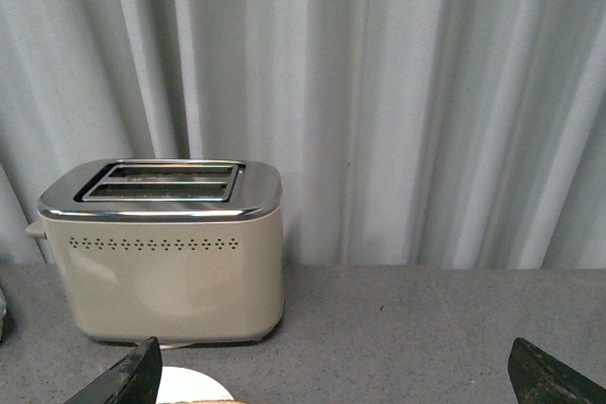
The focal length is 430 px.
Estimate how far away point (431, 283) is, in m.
0.627
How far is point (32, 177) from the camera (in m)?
0.625
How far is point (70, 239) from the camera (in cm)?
41.7
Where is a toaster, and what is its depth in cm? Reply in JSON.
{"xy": [167, 246], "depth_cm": 42.0}
